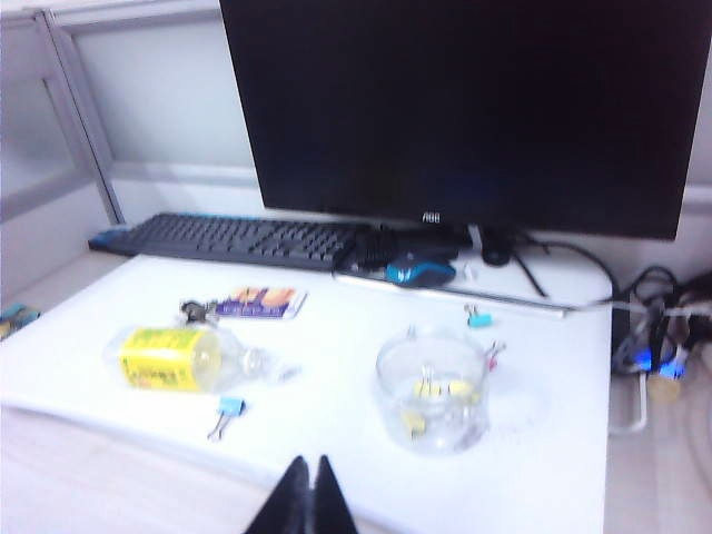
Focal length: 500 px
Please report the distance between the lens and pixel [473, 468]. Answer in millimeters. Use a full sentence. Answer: The range from the camera to pixel [473, 468] is 424 millimetres.
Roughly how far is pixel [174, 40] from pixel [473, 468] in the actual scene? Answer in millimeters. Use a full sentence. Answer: Pixel [473, 468] lies at a distance from pixel [174, 40] of about 779 millimetres.
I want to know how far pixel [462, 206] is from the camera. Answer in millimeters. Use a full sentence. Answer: From where the picture was taken, pixel [462, 206] is about 631 millimetres away.
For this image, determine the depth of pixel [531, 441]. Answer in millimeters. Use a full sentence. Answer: In camera coordinates, pixel [531, 441] has a depth of 442 millimetres.
